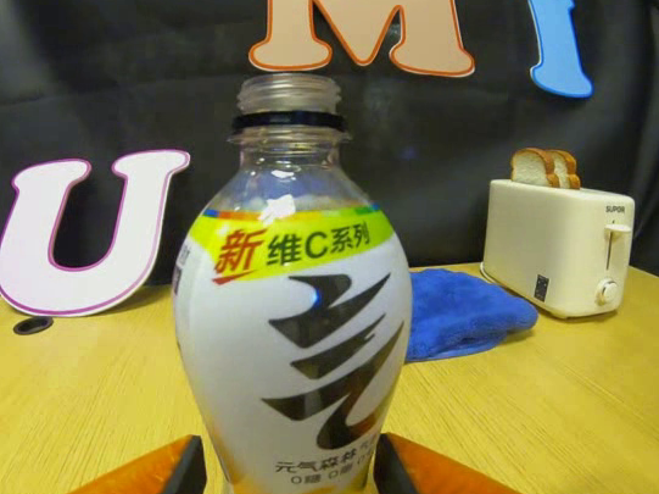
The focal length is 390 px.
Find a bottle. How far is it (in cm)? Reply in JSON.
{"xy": [289, 270], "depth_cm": 7.8}
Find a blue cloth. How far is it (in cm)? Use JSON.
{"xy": [468, 312], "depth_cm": 36.1}
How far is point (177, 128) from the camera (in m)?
0.55
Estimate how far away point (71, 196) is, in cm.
55.4
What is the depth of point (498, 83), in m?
0.56
